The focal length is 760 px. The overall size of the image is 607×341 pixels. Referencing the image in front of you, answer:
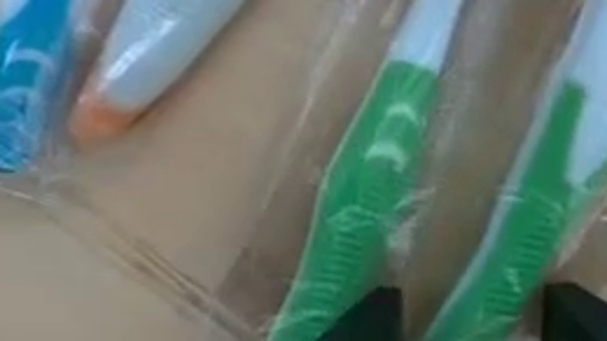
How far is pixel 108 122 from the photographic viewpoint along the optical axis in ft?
0.342

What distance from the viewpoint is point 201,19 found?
0.095m

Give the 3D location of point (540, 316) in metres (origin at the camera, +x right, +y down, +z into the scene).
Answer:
(0.031, 0.019, 0.094)

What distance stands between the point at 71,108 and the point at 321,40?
0.037 metres

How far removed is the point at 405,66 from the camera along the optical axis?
0.089m

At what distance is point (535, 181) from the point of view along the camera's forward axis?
0.281 feet

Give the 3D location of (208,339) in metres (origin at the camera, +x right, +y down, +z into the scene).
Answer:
(-0.013, 0.024, 0.110)

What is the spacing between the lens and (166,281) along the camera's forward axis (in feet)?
0.358

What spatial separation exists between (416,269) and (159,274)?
0.119ft

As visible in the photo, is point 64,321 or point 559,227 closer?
point 559,227

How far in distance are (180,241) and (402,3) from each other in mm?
45

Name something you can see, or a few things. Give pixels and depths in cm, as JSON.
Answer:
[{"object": "green toothbrush", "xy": [531, 230], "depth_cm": 8.8}]

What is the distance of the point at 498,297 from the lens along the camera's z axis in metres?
0.093

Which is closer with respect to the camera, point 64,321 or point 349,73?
point 349,73

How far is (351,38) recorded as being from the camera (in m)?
0.092

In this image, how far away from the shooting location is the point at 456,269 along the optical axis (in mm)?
97
